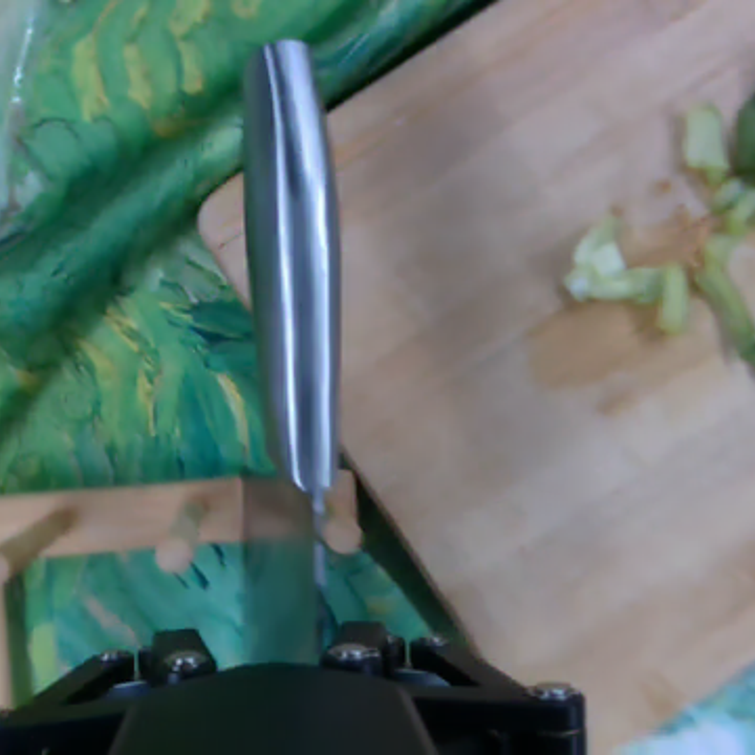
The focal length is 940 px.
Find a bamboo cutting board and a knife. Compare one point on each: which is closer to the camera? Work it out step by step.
Bamboo cutting board: pixel (649, 504), depth ≈ 32.7 cm
Knife: pixel (290, 166), depth ≈ 24.2 cm
Compare the depths: 24.2 < 32.7
Answer: knife
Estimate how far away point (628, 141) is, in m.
0.32
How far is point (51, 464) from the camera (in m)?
0.34
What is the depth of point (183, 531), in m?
0.25
